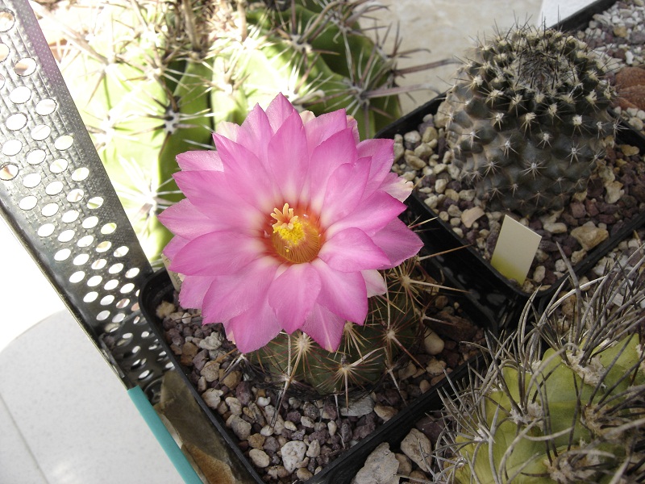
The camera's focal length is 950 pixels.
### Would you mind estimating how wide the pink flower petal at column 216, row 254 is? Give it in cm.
1.1

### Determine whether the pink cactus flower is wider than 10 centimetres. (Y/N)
N

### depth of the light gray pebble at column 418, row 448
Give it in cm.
30.8

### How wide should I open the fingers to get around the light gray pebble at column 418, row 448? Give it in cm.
0.8

